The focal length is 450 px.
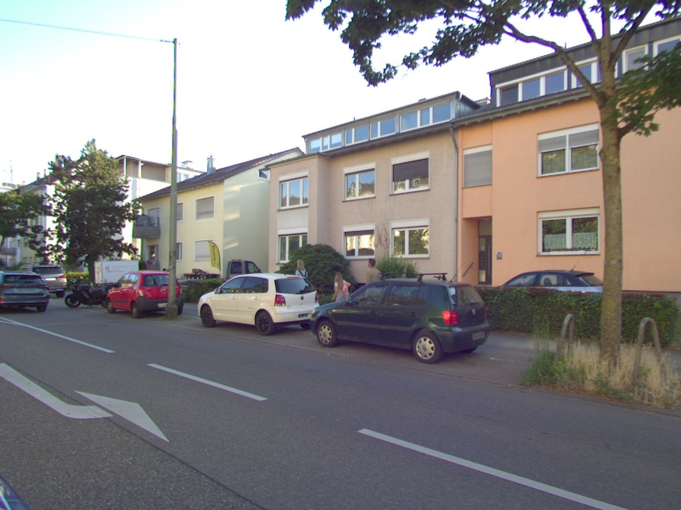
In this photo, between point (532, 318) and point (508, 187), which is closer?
point (532, 318)

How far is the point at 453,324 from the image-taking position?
7.37m

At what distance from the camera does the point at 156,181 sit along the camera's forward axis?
158ft

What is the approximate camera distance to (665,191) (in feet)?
47.7

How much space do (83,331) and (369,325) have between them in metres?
7.59

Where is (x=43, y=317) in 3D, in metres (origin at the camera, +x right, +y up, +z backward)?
(-9.81, -2.01, -14.99)

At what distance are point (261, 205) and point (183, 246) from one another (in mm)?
7111

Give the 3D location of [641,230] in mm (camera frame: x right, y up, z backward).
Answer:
(10150, 816, -14923)

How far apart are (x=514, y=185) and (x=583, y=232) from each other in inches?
123

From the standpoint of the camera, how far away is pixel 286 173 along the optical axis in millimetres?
26045

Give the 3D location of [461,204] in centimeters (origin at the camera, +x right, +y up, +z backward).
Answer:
(533, 216, -1958)

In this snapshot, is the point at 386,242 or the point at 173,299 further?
the point at 386,242

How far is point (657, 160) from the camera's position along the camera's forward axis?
1469 cm

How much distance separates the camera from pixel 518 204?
17.8 m

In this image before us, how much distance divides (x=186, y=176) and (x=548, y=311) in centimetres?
4576

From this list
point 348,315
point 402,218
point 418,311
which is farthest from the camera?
point 402,218

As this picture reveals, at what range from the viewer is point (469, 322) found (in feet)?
24.6

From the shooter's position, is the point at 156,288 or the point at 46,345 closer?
the point at 46,345

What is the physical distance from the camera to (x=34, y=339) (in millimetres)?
9616

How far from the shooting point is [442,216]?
66.2 ft

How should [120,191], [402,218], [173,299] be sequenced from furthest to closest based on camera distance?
1. [120,191]
2. [402,218]
3. [173,299]

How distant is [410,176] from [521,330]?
1237cm

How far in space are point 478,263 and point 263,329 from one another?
42.4 feet
